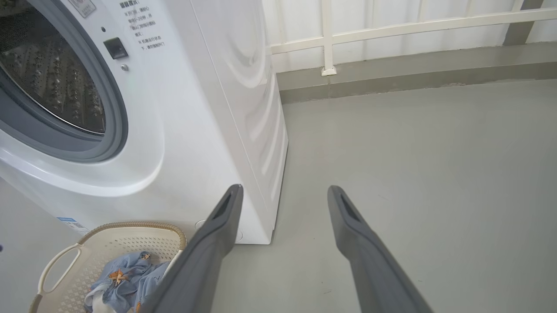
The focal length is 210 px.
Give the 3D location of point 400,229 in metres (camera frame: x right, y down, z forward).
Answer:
(0.267, 0.162, 0.468)

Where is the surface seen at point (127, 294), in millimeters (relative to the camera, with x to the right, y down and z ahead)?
(-298, 276, 412)

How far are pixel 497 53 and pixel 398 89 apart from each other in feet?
1.501

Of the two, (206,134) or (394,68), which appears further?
(394,68)

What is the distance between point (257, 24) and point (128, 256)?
587 mm

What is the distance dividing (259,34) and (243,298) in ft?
1.844

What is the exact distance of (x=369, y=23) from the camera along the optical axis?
928 mm

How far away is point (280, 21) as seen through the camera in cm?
95.3

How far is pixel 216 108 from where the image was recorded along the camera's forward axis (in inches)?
11.22

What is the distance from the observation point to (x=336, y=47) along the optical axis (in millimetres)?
1086

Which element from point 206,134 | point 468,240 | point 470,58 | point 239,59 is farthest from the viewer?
point 470,58

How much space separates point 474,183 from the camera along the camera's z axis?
1.682 ft

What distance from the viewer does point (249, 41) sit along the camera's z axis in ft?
1.356

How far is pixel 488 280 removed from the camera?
0.361m

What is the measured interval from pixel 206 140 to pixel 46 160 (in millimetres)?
382

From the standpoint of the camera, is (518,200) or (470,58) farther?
(470,58)

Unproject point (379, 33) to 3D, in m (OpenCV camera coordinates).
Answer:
(0.433, -0.524, 0.913)

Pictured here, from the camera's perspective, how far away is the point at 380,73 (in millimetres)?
949

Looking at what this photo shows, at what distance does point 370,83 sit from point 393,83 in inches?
3.78

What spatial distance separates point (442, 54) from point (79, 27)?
4.190 ft

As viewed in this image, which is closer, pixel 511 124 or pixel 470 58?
pixel 511 124

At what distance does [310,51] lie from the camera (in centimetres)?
104.4

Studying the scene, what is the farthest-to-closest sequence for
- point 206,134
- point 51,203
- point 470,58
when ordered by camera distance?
1. point 470,58
2. point 51,203
3. point 206,134
